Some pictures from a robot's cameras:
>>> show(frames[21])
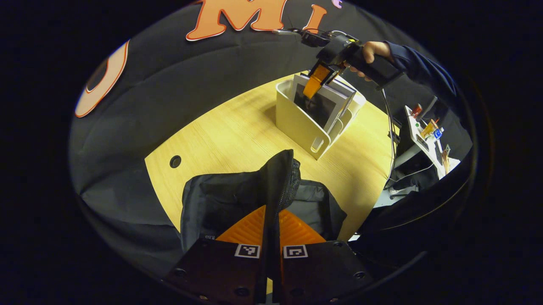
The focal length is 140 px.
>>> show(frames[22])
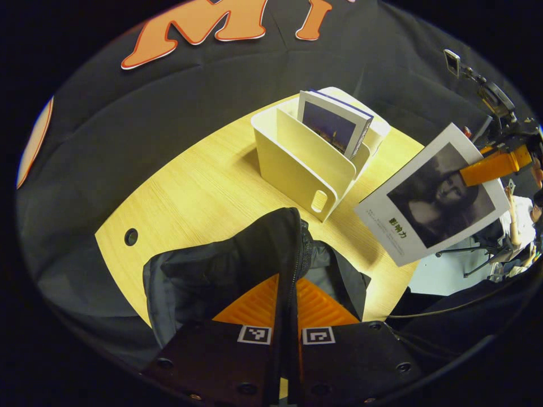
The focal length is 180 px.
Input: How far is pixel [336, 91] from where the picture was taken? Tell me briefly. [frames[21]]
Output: It's 28 cm away.
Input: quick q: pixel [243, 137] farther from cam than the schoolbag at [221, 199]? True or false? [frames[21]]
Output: true
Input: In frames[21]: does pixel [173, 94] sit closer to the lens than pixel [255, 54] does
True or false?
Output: true
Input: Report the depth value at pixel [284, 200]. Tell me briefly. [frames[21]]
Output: 14 cm from the camera.
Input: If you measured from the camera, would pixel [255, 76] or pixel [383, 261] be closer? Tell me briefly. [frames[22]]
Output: Looks like pixel [383, 261].
